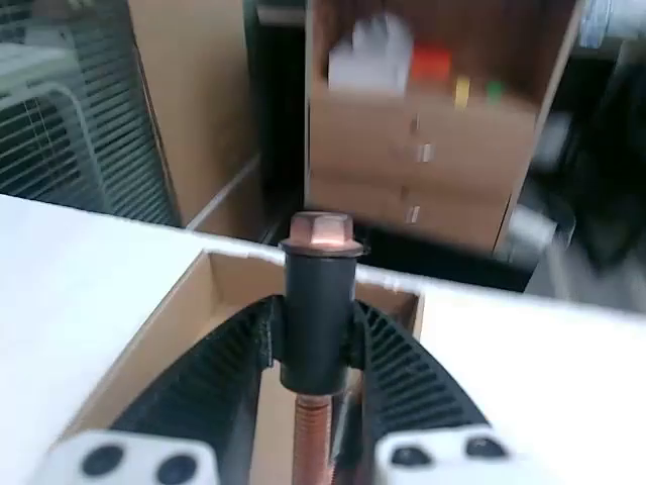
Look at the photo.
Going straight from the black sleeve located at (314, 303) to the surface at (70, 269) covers 0.331 m.
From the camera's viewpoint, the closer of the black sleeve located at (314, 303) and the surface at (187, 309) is the black sleeve located at (314, 303).
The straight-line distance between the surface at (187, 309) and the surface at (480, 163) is 0.923 m.
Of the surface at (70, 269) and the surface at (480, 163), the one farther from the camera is the surface at (480, 163).
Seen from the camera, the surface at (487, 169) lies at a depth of 1.079 m.
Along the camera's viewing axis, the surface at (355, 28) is 1.133 m out.
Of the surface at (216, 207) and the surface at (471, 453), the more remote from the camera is the surface at (216, 207).
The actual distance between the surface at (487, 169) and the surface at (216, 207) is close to 0.738 m.
